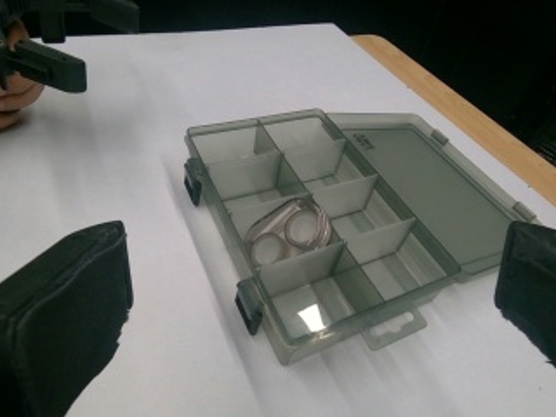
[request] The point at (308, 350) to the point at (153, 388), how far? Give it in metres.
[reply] Estimated: 0.090 m.
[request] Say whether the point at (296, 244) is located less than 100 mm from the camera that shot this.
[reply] No.
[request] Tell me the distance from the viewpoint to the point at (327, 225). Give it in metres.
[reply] 0.253 m, roughly.
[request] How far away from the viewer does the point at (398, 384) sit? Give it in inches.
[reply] Its depth is about 9.2 in.
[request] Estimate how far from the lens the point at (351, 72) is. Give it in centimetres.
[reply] Close to 50.7 cm.
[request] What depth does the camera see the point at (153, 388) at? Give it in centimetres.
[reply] The camera is 21.3 cm from the point at (153, 388).
